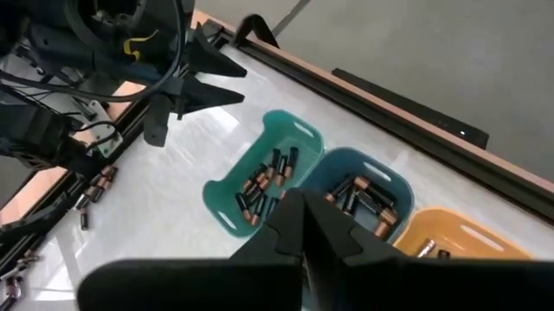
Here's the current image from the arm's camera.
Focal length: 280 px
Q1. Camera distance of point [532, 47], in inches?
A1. Its depth is about 46 in.

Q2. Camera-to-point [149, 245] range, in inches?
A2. Around 17 in.

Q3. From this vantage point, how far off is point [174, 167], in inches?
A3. About 19 in.

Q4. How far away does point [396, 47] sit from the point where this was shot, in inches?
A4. 56 in, roughly.

